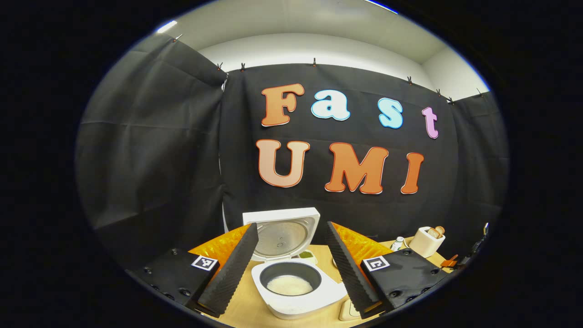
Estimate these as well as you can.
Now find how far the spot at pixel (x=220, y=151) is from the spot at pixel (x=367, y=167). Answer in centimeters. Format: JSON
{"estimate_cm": 95.7}
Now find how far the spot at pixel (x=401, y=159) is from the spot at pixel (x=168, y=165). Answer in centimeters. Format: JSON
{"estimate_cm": 128.5}
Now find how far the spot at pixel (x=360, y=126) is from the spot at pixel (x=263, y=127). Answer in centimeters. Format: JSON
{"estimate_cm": 58.3}
